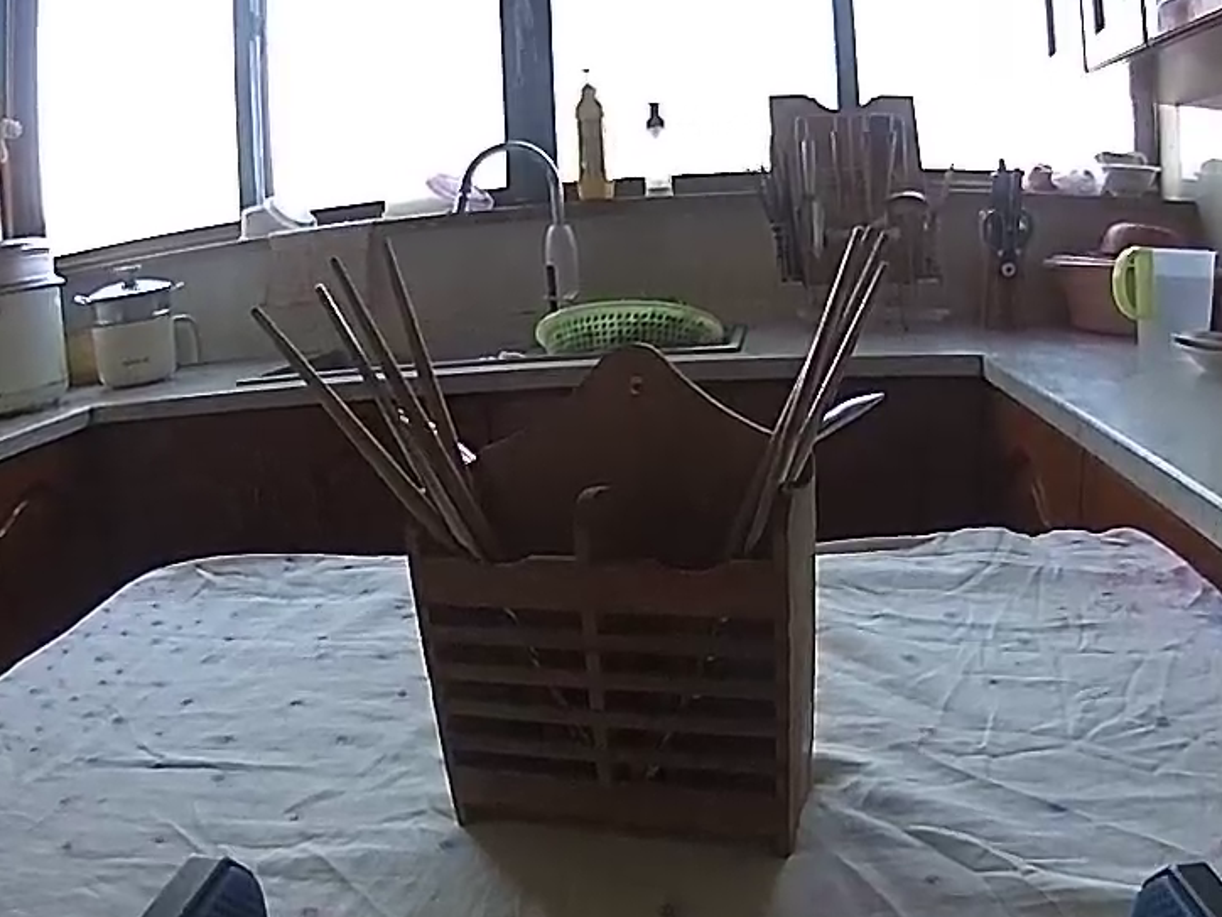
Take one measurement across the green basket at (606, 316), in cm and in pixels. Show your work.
Real size ≈ 27.6 cm
Edge pixels: (535, 331), (720, 320)
Size in the image = √((720 - 535)² + (331 - 320)²) = 185 px
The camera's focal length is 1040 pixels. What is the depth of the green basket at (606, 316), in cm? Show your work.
Depth = focal length × real size / size in the image = 1040 × 27.6 / 185 = 155.2 cm
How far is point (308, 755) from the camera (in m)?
0.45
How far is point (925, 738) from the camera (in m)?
0.44
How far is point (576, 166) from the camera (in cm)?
195.1
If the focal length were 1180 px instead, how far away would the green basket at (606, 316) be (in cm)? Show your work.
Depth = focal length × real size / size in the image = 1180 × 27.6 / 185 = 176.0 cm
